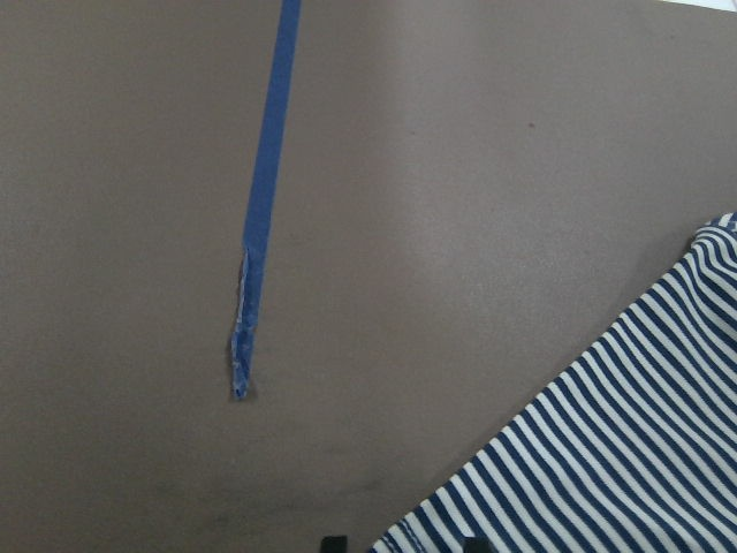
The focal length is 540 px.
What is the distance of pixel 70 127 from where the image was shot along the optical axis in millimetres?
228

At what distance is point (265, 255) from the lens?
20.8 centimetres

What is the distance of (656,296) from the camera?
21.2 cm

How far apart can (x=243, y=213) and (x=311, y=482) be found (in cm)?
10.7

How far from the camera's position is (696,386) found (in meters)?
0.20

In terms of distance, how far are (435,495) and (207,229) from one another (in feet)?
0.42

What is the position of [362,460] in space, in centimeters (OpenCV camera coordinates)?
(-0.2, 5.9, 17.5)

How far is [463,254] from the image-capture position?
0.22 m

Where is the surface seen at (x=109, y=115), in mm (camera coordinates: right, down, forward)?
(-113, -72, 233)

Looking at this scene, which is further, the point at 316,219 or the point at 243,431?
the point at 316,219

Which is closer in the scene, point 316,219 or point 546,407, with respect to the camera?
point 546,407

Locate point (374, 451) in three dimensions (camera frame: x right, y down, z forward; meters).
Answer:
(0.002, 0.056, 0.177)

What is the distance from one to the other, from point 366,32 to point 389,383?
0.19 metres

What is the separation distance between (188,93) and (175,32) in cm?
4.3

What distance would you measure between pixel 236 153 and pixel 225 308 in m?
0.07

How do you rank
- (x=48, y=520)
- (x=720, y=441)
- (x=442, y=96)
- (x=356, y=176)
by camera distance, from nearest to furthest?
(x=48, y=520)
(x=720, y=441)
(x=356, y=176)
(x=442, y=96)

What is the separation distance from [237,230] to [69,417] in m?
0.09

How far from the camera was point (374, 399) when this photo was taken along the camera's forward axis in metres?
0.18

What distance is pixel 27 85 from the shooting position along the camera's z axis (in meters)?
0.24

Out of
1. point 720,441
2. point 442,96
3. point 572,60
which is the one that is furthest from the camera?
point 572,60

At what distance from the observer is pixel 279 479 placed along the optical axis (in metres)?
0.17

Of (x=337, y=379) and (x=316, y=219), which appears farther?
(x=316, y=219)

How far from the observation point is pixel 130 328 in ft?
0.61
